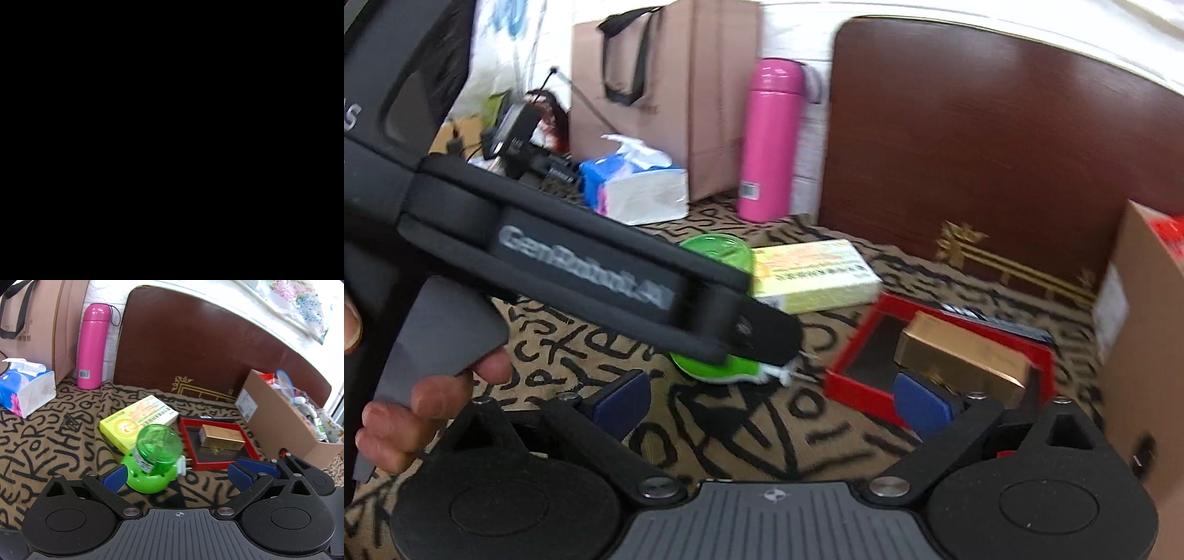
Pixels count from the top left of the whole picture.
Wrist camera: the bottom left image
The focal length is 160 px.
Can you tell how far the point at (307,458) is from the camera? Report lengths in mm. 219 millimetres.
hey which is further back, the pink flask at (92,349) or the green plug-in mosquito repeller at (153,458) The pink flask.
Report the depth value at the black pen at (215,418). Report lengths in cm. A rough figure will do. 33 centimetres.
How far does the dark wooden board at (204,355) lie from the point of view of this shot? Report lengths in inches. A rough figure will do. 15 inches.
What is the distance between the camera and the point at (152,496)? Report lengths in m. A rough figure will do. 0.18 metres.
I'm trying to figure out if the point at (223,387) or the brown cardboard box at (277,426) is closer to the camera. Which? The brown cardboard box at (277,426).
